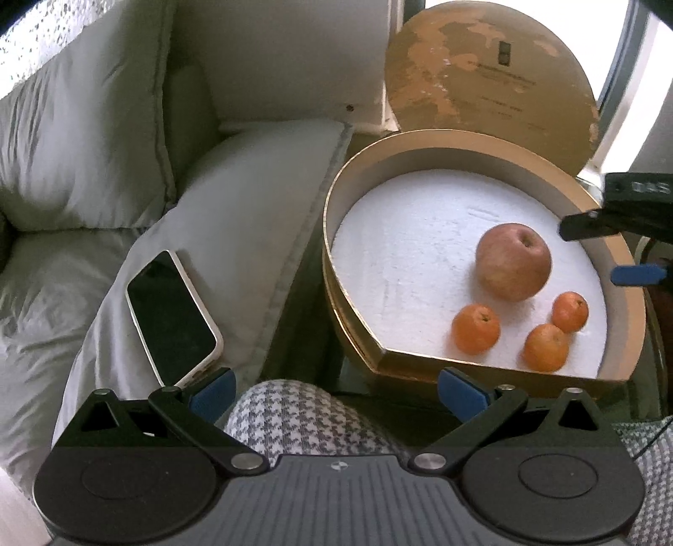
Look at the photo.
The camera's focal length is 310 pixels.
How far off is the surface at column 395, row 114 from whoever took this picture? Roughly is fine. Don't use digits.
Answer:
forty centimetres
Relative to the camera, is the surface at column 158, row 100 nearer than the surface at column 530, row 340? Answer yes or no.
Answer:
no
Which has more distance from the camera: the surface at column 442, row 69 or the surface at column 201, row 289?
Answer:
the surface at column 442, row 69
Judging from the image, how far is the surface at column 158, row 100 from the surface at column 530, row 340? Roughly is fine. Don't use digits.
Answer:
fifty-seven centimetres
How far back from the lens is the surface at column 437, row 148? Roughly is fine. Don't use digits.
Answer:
thirty-seven centimetres
